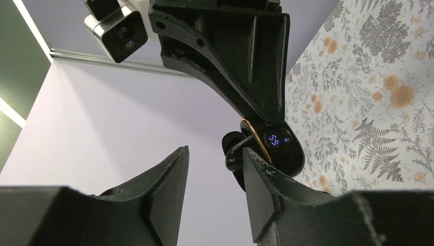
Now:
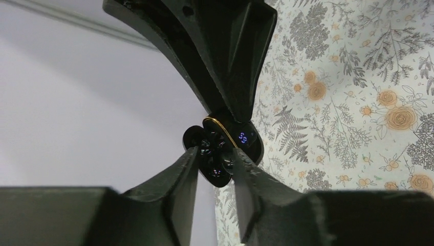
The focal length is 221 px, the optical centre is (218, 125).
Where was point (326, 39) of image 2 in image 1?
[406, 36]
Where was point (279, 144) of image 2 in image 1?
[362, 162]
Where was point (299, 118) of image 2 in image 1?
[383, 129]
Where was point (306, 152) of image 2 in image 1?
[398, 169]
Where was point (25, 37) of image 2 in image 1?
[134, 89]
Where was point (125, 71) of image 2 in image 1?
[204, 104]
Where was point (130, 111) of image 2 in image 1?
[209, 139]
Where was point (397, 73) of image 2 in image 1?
out of view
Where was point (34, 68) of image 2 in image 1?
[138, 111]
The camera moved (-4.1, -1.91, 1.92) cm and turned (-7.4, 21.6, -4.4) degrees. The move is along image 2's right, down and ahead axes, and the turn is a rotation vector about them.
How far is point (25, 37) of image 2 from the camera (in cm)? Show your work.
Match in image 1: (134, 89)
Lens distortion: small
With the camera's turn undone = (134, 89) rotated by (7.4, -21.6, 4.4) degrees = (16, 32)
Shift in x = 16 - 25 = -9 px, too small to triangulate
Depth by eye: about 63.9 cm
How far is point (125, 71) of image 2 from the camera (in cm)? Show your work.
Match in image 1: (204, 104)
Lens distortion: small
With the camera's turn undone = (204, 104) rotated by (7.4, -21.6, 4.4) degrees = (116, 66)
Shift in x = 116 - 125 = -9 px, too small to triangulate
Depth by eye: about 77.8 cm
